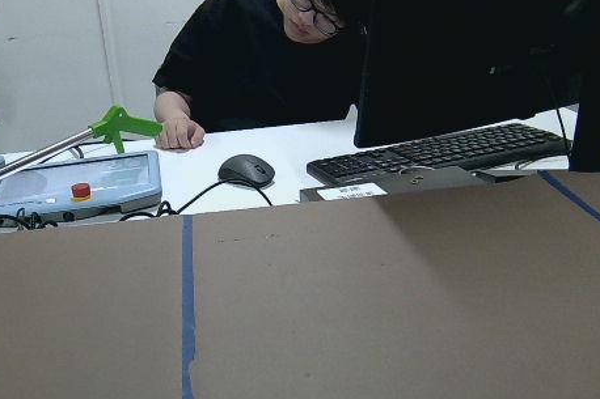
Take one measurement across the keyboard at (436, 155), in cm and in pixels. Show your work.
True size ~ 43.9 cm
Edge pixels: (313, 176), (556, 135)
Size in pixels = sqrt((556 - 313)**2 + (176 - 135)**2) = 246 px
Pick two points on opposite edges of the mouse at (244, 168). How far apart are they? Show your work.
True size ~ 9.0 cm
Edge pixels: (223, 164), (273, 174)
Size in pixels = sqrt((273 - 223)**2 + (174 - 164)**2) = 51 px
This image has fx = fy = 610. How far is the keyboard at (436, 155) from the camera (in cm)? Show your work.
Depth = focal length * true size / size in pixels = 610 * 43.9 / 246 = 108.9 cm
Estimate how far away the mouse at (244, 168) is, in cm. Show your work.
Depth = focal length * true size / size in pixels = 610 * 9.0 / 51 = 107.6 cm
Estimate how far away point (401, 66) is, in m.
0.681
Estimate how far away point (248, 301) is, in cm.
50.4
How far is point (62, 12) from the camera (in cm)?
229.8
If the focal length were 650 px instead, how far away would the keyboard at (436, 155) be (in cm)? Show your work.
Depth = focal length * true size / size in pixels = 650 * 43.9 / 246 = 116.0 cm
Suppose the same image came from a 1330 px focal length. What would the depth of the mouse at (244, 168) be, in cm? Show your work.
Depth = focal length * true size / size in pixels = 1330 * 9.0 / 51 = 234.7 cm
